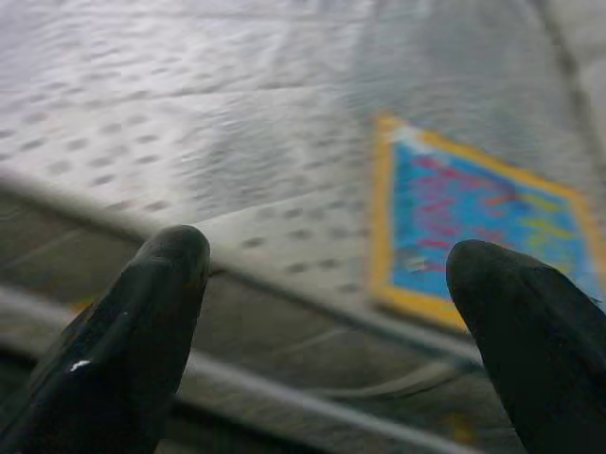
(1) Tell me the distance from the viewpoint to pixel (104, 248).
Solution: Close to 19 centimeters.
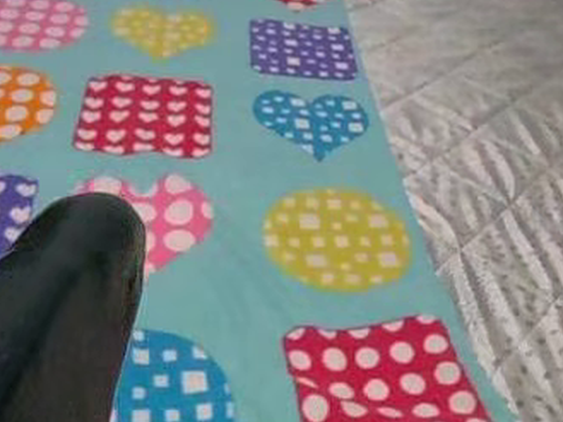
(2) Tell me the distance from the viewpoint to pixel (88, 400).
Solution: Close to 8 centimeters.
